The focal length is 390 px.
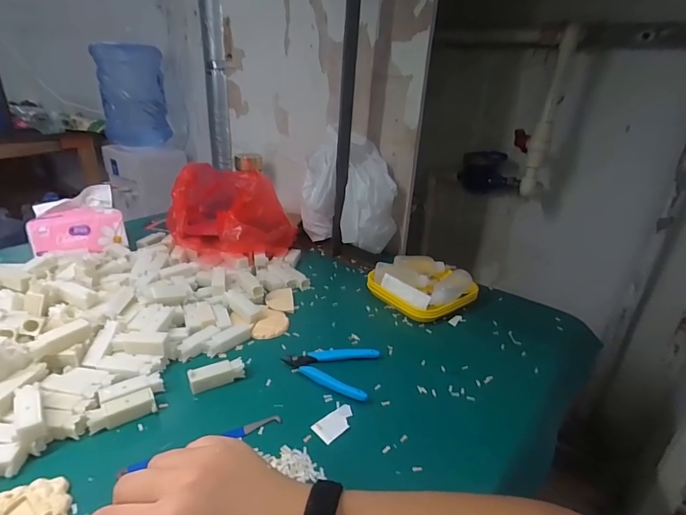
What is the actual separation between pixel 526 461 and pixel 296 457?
237 millimetres

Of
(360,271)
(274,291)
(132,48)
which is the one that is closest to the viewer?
(274,291)

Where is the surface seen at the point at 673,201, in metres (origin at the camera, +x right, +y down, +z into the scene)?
(0.641, -0.109, 0.761)

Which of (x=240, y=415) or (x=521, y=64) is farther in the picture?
(x=521, y=64)

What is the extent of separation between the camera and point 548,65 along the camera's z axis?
87.5 centimetres

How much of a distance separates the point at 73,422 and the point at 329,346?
289 millimetres

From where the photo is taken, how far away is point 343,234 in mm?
770

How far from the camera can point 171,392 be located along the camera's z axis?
44.4 centimetres

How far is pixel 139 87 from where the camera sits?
1.547 metres

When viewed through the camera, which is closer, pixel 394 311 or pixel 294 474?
pixel 294 474

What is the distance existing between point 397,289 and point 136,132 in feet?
4.784

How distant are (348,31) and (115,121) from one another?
4.259ft

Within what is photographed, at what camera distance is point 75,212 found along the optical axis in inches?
27.44

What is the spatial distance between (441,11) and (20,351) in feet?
3.762

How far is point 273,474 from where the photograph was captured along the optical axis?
27.5 cm

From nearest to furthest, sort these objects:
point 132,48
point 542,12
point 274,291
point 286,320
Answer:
point 286,320 < point 274,291 < point 542,12 < point 132,48

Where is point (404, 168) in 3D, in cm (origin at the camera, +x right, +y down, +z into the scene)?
(12.1, -17.3, 76.6)

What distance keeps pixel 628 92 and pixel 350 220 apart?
0.683 meters

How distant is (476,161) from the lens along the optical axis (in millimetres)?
999

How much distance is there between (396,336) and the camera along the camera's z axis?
1.831ft

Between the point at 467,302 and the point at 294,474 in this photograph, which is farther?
the point at 467,302

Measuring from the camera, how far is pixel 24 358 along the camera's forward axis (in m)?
0.418

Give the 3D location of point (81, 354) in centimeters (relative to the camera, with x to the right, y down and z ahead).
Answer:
(-30.3, 11.3, 45.5)
